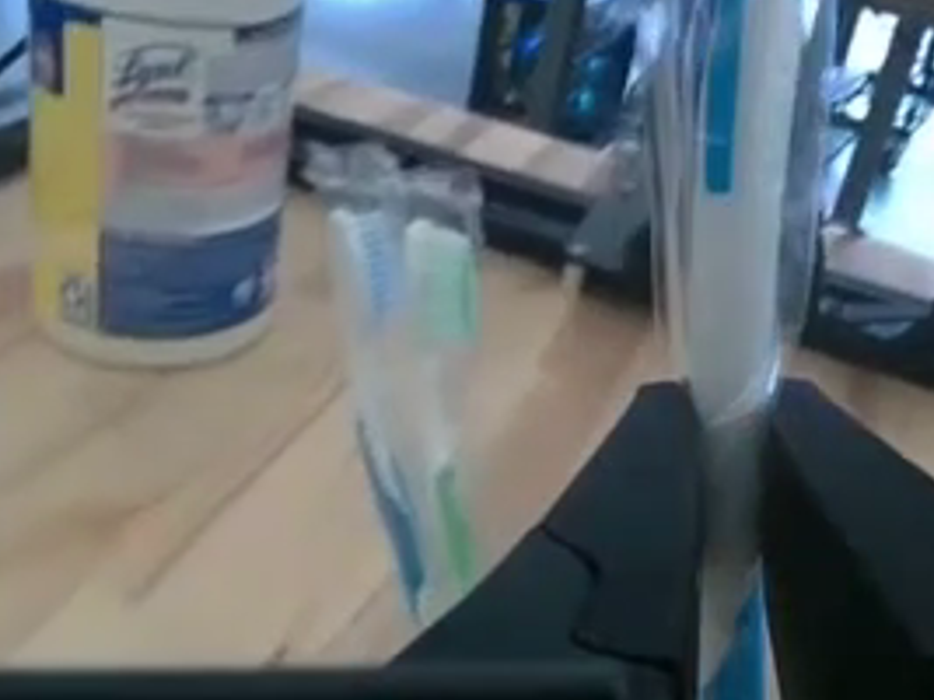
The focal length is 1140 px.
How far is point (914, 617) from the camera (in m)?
0.06
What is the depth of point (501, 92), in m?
2.56
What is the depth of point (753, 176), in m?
0.10
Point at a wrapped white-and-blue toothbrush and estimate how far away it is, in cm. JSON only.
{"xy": [729, 117], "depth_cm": 10.2}
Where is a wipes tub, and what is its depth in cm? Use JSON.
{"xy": [162, 99], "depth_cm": 44.9}
